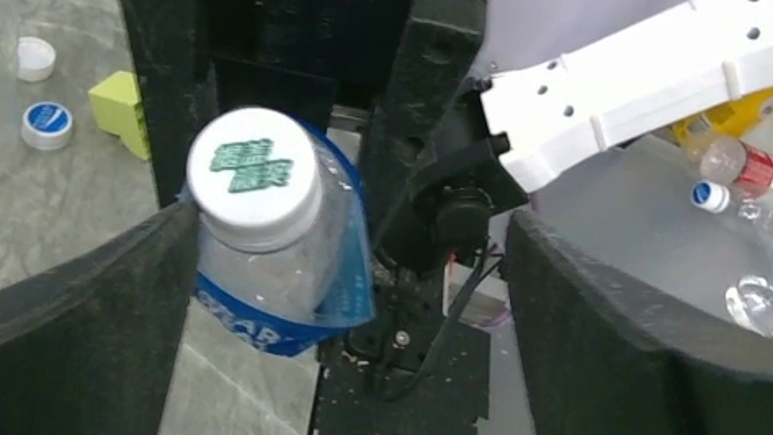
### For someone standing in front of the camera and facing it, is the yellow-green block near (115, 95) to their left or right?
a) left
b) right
b

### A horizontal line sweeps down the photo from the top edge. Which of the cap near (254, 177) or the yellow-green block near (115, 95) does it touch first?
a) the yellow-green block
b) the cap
a

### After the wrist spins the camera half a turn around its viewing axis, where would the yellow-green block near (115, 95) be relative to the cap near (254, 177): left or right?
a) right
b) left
a

